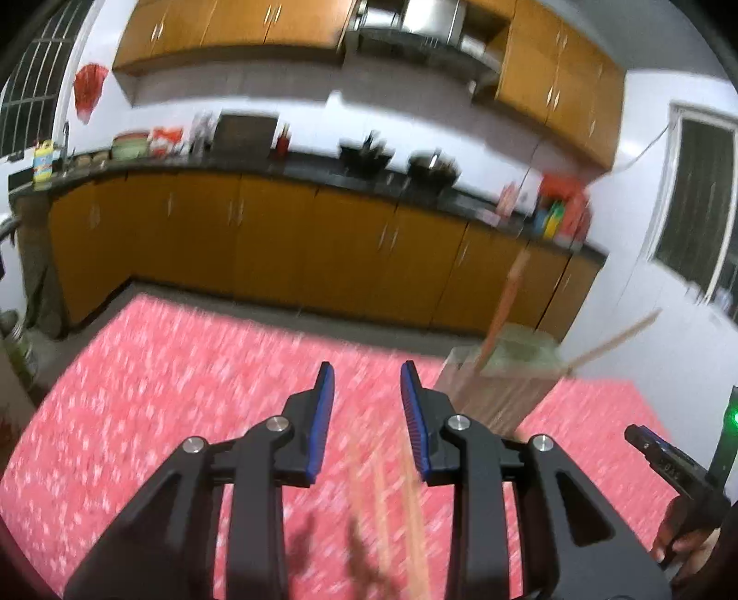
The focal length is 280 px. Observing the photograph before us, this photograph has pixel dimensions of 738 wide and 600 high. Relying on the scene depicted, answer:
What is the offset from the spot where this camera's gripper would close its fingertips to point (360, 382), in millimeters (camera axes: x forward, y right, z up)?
(247, -11, -76)

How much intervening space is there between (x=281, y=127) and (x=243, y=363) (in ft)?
5.635

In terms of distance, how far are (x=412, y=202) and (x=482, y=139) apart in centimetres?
93.0

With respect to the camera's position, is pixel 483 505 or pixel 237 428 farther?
pixel 237 428

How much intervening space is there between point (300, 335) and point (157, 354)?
43.88 inches

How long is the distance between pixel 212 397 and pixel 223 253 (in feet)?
4.079

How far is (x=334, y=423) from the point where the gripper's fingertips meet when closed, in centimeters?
21.3

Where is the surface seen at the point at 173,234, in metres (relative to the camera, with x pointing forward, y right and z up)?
(1.243, -1.055, 0.360)

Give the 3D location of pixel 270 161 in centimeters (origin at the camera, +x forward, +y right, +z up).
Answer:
(139.0, -55.0, 78.5)

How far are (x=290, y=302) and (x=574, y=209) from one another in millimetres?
1953

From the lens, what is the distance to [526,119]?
134.6 centimetres

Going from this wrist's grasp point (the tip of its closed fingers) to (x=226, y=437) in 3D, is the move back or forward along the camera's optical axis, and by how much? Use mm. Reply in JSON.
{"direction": "forward", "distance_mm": 119}

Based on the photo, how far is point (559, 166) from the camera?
5.554 ft

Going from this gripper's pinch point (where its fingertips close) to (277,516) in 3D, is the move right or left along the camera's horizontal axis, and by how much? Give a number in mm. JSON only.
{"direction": "left", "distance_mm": 20}

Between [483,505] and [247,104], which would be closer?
[483,505]

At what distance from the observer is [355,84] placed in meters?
1.413

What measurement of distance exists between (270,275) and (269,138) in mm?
906

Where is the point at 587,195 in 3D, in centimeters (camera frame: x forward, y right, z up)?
(159.5, 170.8, 82.0)

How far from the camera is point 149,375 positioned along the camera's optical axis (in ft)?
0.897

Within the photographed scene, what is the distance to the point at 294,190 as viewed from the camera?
1.209 metres

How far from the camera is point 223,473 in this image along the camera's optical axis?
6.2cm

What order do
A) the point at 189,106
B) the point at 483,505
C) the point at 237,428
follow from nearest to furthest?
1. the point at 483,505
2. the point at 237,428
3. the point at 189,106

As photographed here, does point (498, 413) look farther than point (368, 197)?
No

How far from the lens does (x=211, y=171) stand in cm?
111.4

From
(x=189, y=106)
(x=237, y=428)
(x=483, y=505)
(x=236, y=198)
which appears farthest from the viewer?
(x=189, y=106)

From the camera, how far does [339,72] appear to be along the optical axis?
136.4 cm

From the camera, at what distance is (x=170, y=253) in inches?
50.88
